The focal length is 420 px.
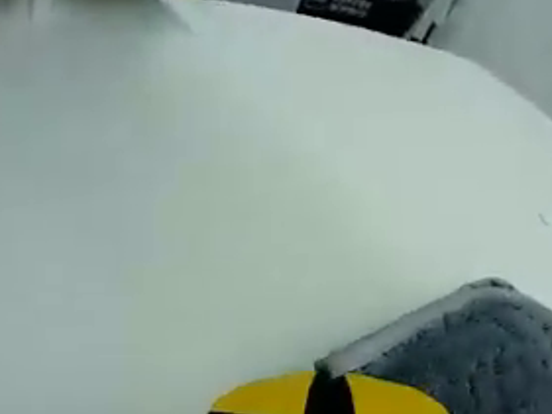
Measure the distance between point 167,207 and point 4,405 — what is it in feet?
0.390

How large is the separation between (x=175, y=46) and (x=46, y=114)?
16.5cm

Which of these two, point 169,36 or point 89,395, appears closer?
point 89,395

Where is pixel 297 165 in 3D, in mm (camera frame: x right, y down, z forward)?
(14, -26, 261)

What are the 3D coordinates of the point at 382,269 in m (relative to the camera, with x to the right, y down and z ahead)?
(0.055, 0.034, 0.212)

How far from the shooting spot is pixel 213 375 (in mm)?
139

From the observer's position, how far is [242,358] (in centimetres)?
14.8

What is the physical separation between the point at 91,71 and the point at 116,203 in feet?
0.438

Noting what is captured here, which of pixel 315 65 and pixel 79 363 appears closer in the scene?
pixel 79 363

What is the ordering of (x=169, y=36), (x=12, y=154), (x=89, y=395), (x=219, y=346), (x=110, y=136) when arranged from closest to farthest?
(x=89, y=395) < (x=219, y=346) < (x=12, y=154) < (x=110, y=136) < (x=169, y=36)

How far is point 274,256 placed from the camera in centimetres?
19.5

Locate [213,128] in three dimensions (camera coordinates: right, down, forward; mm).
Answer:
(-41, -50, 260)

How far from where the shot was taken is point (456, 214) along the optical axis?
28.5 centimetres

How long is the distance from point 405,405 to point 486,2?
109.01 inches

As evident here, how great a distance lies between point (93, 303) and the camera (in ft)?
0.467

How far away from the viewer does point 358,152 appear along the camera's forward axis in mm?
305

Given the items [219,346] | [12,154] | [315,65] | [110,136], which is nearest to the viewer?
[219,346]

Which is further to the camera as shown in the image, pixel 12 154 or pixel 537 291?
pixel 537 291

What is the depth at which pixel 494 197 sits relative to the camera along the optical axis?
1.098 feet

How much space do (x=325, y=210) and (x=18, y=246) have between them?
0.529 feet

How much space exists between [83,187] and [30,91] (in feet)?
0.317

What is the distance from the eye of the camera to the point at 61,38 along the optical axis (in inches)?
11.24

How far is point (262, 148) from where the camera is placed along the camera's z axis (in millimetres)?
262
